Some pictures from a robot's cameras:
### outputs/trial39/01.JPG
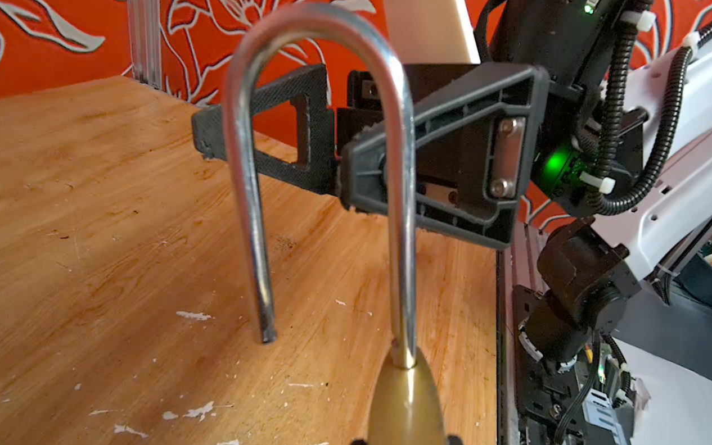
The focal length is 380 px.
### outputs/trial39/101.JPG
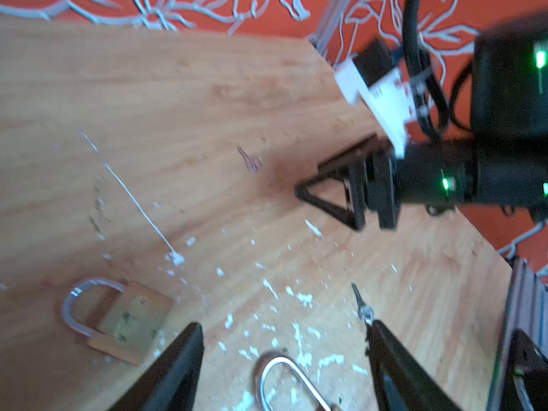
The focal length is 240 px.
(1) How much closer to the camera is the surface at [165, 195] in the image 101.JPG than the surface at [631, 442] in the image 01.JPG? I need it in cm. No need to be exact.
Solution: 7 cm.
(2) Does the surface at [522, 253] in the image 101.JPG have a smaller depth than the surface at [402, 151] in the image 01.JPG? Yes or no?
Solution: No.
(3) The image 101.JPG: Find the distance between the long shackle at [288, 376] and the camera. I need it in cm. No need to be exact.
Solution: 23 cm.
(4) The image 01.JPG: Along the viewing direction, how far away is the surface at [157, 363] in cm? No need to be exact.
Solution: 32 cm.
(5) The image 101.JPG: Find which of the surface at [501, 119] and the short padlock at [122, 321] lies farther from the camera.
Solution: The short padlock at [122, 321].
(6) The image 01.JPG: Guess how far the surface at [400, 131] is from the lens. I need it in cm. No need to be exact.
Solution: 7 cm.
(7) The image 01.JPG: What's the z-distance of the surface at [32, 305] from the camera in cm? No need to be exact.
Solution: 34 cm.
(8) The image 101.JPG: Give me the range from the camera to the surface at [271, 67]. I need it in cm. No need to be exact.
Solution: 49 cm.
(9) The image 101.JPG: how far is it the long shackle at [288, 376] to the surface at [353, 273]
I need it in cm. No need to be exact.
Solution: 14 cm.
